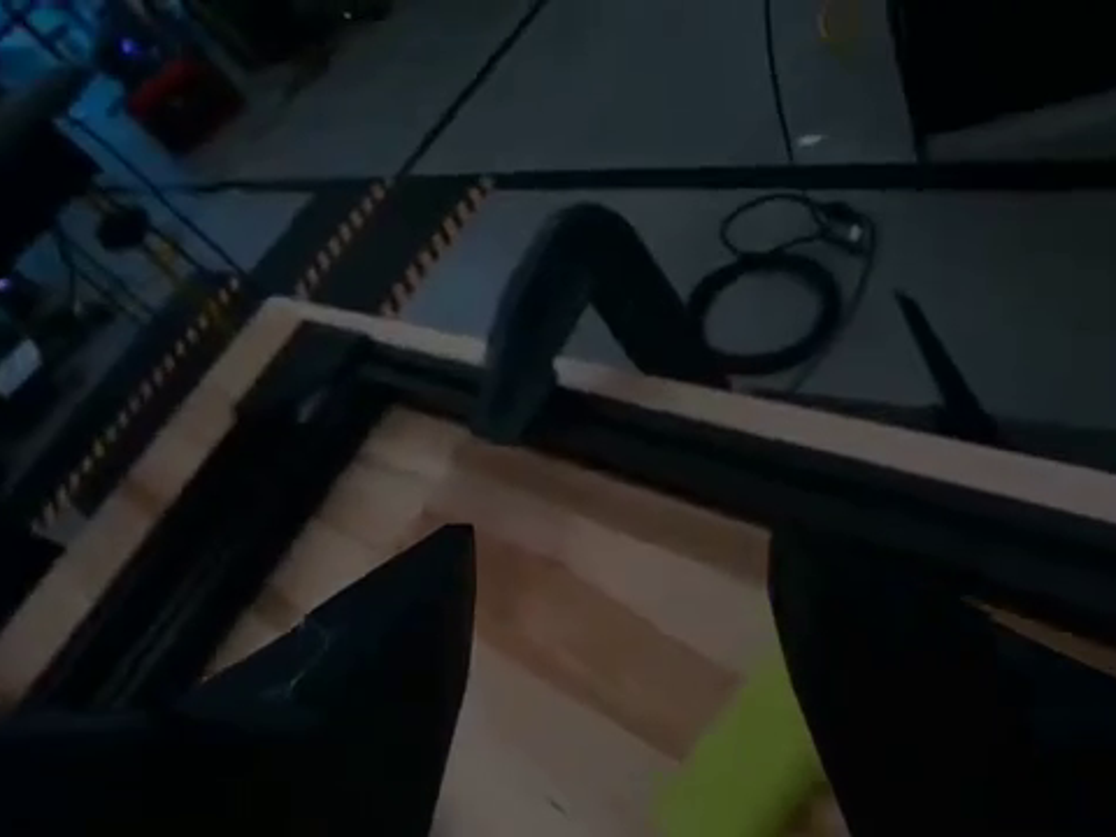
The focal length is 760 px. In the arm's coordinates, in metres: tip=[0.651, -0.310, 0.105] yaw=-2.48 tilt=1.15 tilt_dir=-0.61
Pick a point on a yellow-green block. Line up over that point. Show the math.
Yellow-green block: pixel (749, 745)
Spot straight below the gripper: (821, 725)
Error right in the picture ≈ -0.018 m
Error up in the picture ≈ -0.001 m
Picture right, in the arm's axes = (cos(yaw), sin(yaw)) = (cos(-2.48), sin(-2.48)) = (-0.789, -0.614)
Picture up, in the arm's axes = (-sin(yaw), cos(yaw)) = (0.614, -0.789)
Move = error right × picture right + error up × picture up = -0.018 × (-0.789, -0.614) + (-0.001) × (0.614, -0.789) = (0.014, 0.012) m
Goal = tip + move = (0.651, -0.310) + (0.014, 0.012) = (0.665, -0.298) m
Length of the move = √(0.014² + 0.012²) = 0.018 m
Already lined up (within 0.02 m)? 0.018 < 0.02, so yes
